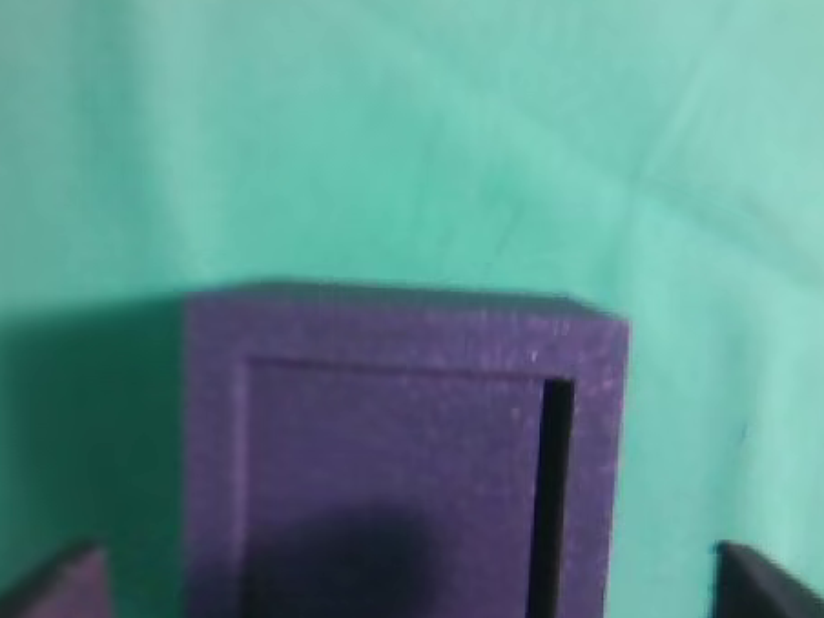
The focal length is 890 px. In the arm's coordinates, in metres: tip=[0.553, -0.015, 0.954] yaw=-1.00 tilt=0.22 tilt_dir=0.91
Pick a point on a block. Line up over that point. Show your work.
Block: pixel (385, 516)
Going straight down, the gripper lands at: (417, 416)
Gap right in the image ≈ -0.006 m
Gap up in the image ≈ -0.021 m
Image right, in the arm's axes = (cos(yaw), sin(yaw)) = (cos(-1.00), sin(-1.00)) = (0.540, -0.841)
Image up, in the arm's axes = (-sin(yaw), cos(yaw)) = (0.841, 0.540)
Move = gap right × image right + gap up × image up = -0.006 × (0.540, -0.841) + (-0.021) × (0.841, 0.540) = (-0.021, -0.006) m
New position = tip + move = (0.553, -0.015) + (-0.021, -0.006) = (0.532, -0.021) m
Distance to move = √((-0.021)² + (-0.006)²) = 0.022 m
Lined up already (within 0.02 m)? 0.022 ≥ 0.02, so no
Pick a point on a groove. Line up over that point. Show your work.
Groove: pixel (210, 509)
Going straight down, the gripper lands at: (417, 416)
Gap right in the image ≈ -0.041 m
Gap up in the image ≈ -0.019 m
Image right, in the arm's axes = (cos(yaw), sin(yaw)) = (cos(-1.00), sin(-1.00)) = (0.540, -0.841)
Image up, in the arm's axes = (-sin(yaw), cos(yaw)) = (0.841, 0.540)
Move = gap right × image right + gap up × image up = -0.041 × (0.540, -0.841) + (-0.019) × (0.841, 0.540) = (-0.038, 0.024) m
New position = tip + move = (0.553, -0.015) + (-0.038, 0.024) = (0.515, 0.009) m
Distance to move = √((-0.038)² + 0.024²) = 0.045 m
Lined up already (within 0.02 m)? 0.045 ≥ 0.02, so no
